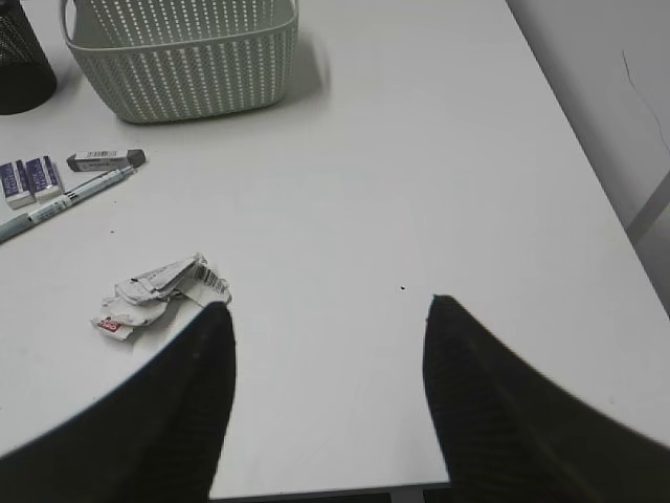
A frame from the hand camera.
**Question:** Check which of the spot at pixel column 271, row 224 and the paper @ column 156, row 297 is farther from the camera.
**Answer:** spot at pixel column 271, row 224

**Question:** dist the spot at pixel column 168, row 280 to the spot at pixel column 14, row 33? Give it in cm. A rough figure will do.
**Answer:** 30

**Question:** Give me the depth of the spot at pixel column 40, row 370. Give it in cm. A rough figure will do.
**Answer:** 35

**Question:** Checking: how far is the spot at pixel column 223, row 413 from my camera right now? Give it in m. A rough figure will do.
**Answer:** 0.11

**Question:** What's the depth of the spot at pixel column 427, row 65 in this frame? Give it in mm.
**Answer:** 552

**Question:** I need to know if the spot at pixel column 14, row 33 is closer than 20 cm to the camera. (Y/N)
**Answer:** N

